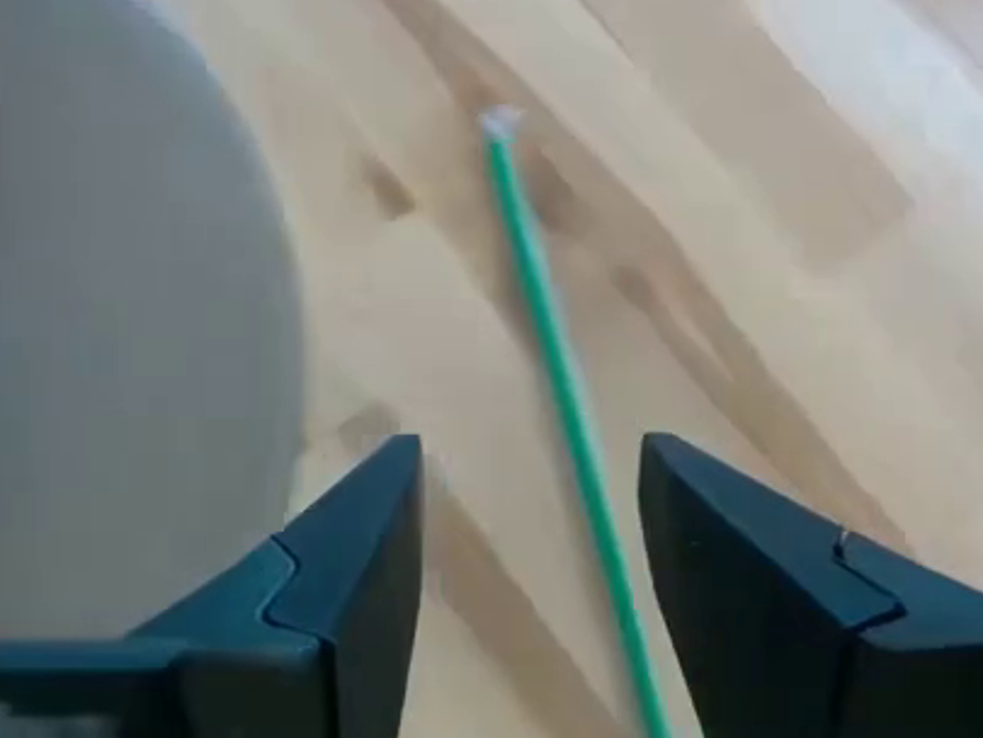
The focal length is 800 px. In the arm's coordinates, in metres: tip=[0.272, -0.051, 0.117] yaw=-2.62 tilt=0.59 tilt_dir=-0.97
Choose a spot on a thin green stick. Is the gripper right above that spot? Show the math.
Thin green stick: at (576, 435)
Going straight down, the gripper lands at: (535, 506)
Offset right in the picture ≈ 0.012 m
Offset up in the picture ≈ 0.022 m
Picture right, in the arm's axes = (cos(yaw), sin(yaw)) = (cos(-2.62), sin(-2.62)) = (-0.867, -0.498)
Picture up, in the arm's axes = (-sin(yaw), cos(yaw)) = (0.498, -0.867)
Move = offset right · picture right + offset up · picture up = 0.012 · (-0.867, -0.498) + 0.022 · (0.498, -0.867) = (0.001, -0.025) m
New position = tip + move = (0.272, -0.051) + (0.001, -0.025) = (0.273, -0.076) m
Length of the move = √(0.001² + (-0.025)²) = 0.025 m
Lined up (within 0.02 m)? 0.025 ≥ 0.02, so no
